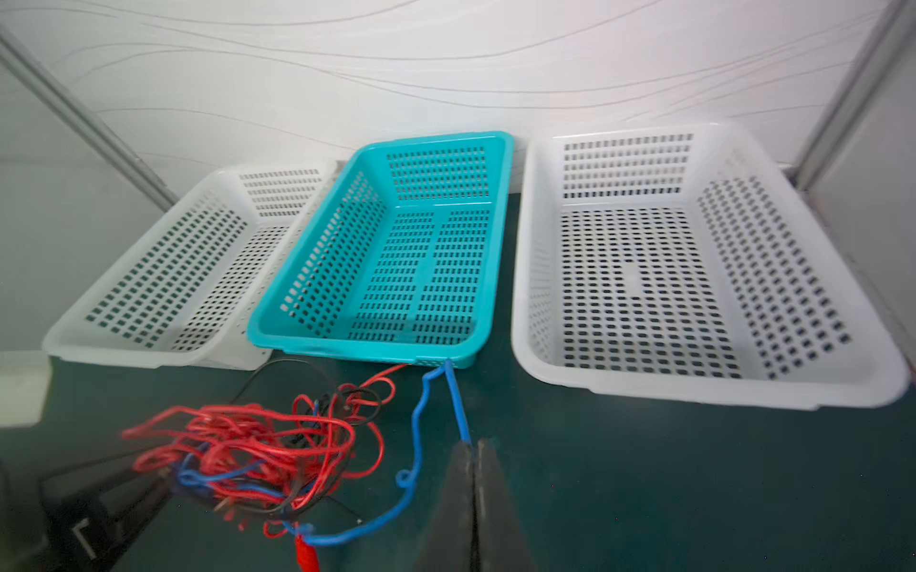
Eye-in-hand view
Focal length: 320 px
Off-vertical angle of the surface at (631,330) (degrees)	89 degrees
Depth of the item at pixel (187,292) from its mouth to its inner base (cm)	9.9 cm
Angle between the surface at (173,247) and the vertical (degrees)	12 degrees
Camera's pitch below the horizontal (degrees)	50 degrees
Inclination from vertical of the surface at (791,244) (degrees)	9 degrees
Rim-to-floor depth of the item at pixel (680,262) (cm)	10.0 cm
